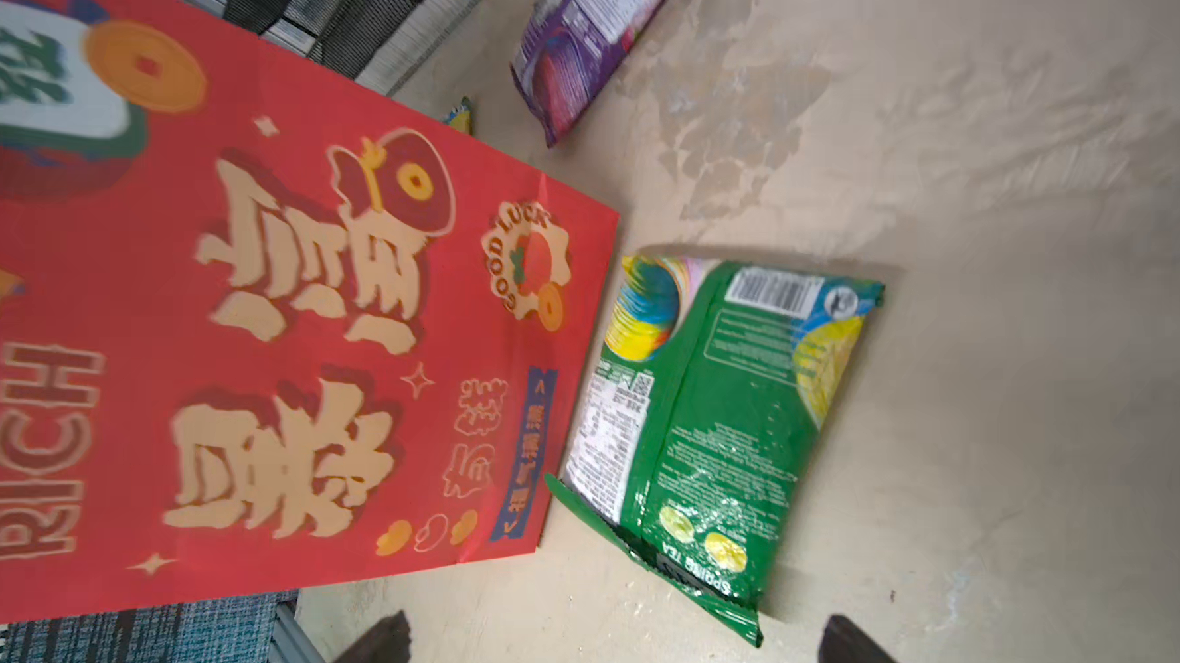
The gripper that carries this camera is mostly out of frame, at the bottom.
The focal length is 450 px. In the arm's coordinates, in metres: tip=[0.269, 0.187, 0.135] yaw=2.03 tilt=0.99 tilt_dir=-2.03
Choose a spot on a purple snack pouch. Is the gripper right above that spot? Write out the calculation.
Purple snack pouch: pixel (582, 32)
Spot straight below the gripper: (813, 583)
Error right in the picture ≈ -0.102 m
Error up in the picture ≈ 0.320 m
Picture right, in the arm's axes = (cos(yaw), sin(yaw)) = (cos(2.03), sin(2.03)) = (-0.443, 0.896)
Picture up, in the arm's axes = (-sin(yaw), cos(yaw)) = (-0.896, -0.443)
Move = error right × picture right + error up × picture up = -0.102 × (-0.443, 0.896) + 0.320 × (-0.896, -0.443) = (-0.242, -0.233) m
Goal = tip + move = (0.269, 0.187) + (-0.242, -0.233) = (0.027, -0.046) m
Distance to move = √((-0.242)² + (-0.233)²) = 0.336 m
Lined up (within 0.02 m)? 0.336 ≥ 0.02, so no
